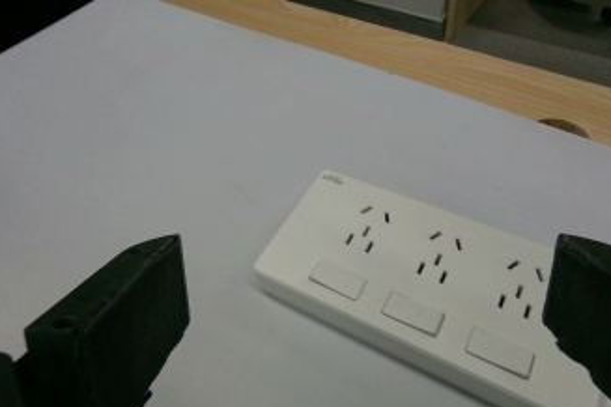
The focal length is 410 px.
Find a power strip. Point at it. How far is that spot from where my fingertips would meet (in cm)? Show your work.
Where the fingertips would meet: pixel (362, 247), depth: about 11.2 cm
Power strip: pixel (421, 288), depth: about 21.5 cm
Ahead = object depth - fingertip depth = 21.5 - 11.2 = 10.3 cm
Right of the fingertips: about 4.0 cm
Down from the fingertips: about 2.8 cm
Distance = sqrt(ahead^2 + right^2 + down^2) = sqrt(10.3^2 + 4.0^2 + 2.8^2) = 11.4 cm
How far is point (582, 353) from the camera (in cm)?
8.4
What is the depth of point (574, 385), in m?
0.180
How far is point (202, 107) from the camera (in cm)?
36.3
